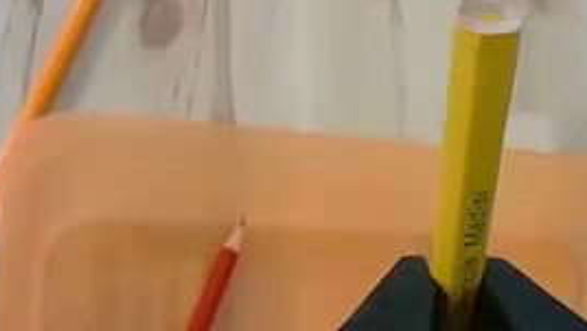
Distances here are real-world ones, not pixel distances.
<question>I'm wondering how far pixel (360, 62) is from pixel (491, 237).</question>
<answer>10.4 cm</answer>
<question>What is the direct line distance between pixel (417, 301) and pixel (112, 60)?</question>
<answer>My estimate is 24.6 cm.</answer>
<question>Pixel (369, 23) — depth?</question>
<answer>Somewhere near 35.4 cm.</answer>
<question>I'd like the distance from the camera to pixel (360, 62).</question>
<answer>Roughly 34.2 cm from the viewpoint.</answer>
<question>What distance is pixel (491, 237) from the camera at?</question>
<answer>About 31.5 cm.</answer>
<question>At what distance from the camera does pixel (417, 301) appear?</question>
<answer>I'd say 8.6 cm.</answer>
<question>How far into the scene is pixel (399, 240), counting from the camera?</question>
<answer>Maybe 30.4 cm.</answer>
